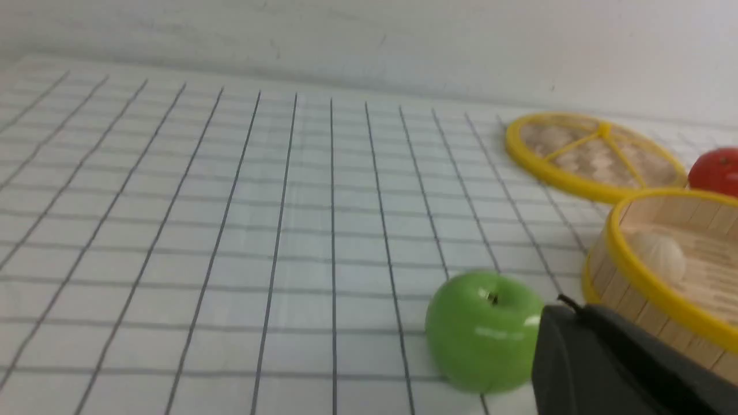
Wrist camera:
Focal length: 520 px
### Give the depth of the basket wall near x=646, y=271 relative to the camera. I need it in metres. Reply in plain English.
The distance between the lens and the basket wall near x=646, y=271 is 0.370 metres.

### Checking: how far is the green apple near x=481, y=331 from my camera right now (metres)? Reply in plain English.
Relative to the camera, the green apple near x=481, y=331 sits at a depth of 0.302 metres.

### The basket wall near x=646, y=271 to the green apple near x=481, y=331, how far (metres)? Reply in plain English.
The basket wall near x=646, y=271 and the green apple near x=481, y=331 are 0.149 metres apart.

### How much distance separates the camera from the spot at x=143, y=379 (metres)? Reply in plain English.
In camera coordinates, the spot at x=143, y=379 has a depth of 0.312 metres.

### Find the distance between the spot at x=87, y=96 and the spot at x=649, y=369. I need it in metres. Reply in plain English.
The distance of the spot at x=87, y=96 from the spot at x=649, y=369 is about 0.657 metres.

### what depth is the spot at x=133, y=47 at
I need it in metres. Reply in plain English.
The distance from the camera to the spot at x=133, y=47 is 0.683 metres.

